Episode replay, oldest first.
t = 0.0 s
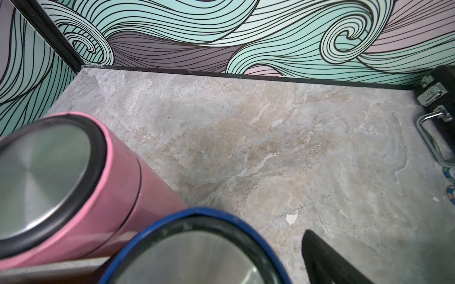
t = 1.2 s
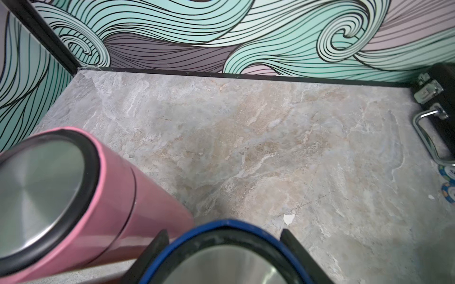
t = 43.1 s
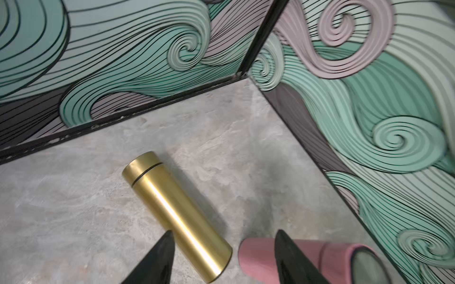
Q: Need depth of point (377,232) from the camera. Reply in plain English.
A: Approximately 50.9 centimeters.
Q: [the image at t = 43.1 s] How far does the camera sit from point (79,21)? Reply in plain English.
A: 22.4 centimeters from the camera.
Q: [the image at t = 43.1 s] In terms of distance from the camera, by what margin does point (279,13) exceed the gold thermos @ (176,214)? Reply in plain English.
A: 19.4 centimeters behind.
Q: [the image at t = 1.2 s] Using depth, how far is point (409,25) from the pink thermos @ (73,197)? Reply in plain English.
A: I get 57.4 centimeters.
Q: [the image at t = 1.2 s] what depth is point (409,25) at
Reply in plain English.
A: 32.8 centimeters.
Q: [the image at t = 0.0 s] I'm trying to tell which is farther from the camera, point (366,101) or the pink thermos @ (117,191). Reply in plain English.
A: The farther one is point (366,101).
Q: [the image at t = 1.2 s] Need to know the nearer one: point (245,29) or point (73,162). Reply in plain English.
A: That would be point (73,162).
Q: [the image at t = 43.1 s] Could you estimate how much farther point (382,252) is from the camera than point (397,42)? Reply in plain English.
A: I'd say 14.9 centimeters.
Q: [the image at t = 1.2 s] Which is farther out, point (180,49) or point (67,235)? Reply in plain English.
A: I'd go with point (180,49).
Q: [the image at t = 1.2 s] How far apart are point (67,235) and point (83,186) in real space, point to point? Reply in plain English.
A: Estimated: 1.7 centimeters.
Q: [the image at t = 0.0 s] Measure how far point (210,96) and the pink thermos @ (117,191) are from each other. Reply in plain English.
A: About 35.0 centimeters apart.
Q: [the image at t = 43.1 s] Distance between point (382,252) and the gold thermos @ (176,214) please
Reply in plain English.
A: Just about 63.5 centimeters.
